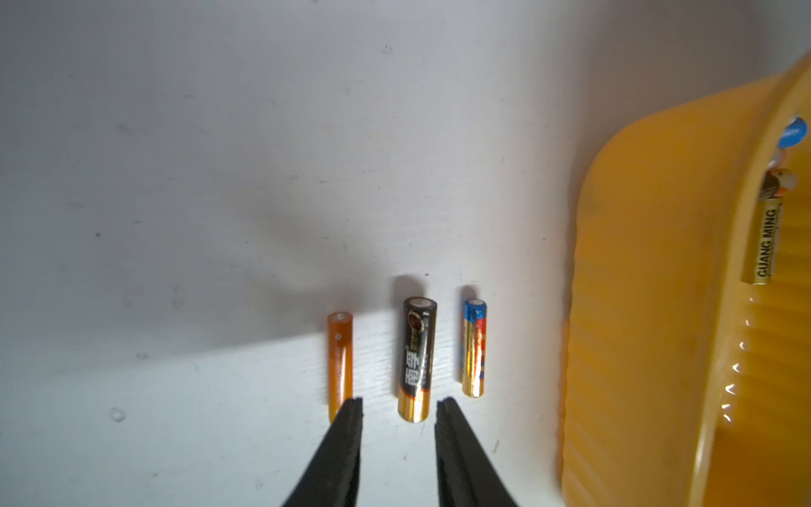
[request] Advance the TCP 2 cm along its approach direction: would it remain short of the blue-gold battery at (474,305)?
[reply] Yes
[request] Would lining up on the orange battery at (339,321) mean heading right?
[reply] No
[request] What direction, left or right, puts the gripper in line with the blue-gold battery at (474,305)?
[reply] right
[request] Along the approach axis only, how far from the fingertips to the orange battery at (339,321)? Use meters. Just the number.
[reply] 0.024
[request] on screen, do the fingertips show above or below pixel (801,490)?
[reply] Above
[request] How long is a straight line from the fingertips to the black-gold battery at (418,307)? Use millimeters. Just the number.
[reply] 35
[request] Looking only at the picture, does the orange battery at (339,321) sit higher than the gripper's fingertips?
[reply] Yes
